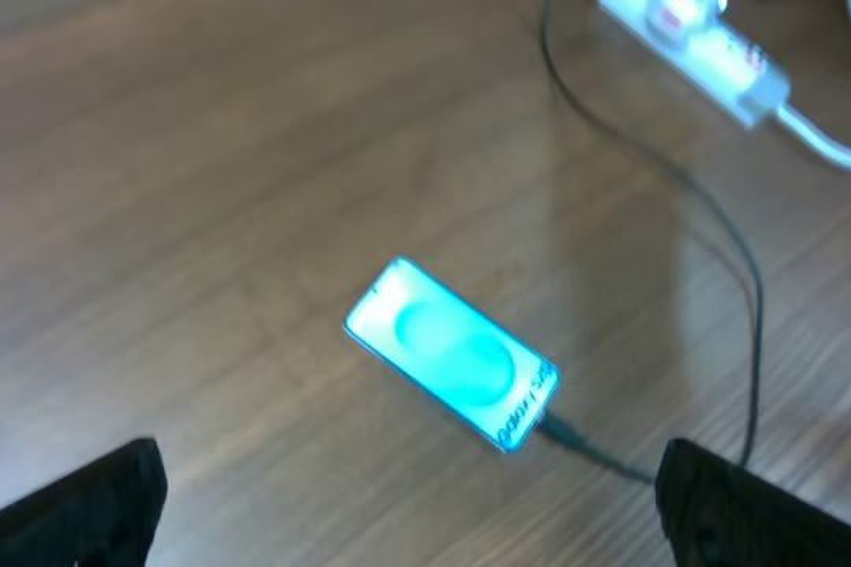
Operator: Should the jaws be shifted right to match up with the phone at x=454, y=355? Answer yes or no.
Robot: Yes.
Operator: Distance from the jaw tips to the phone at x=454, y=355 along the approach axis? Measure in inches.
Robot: 8.8 inches from the fingertips.
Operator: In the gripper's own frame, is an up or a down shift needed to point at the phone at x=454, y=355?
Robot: Move down.
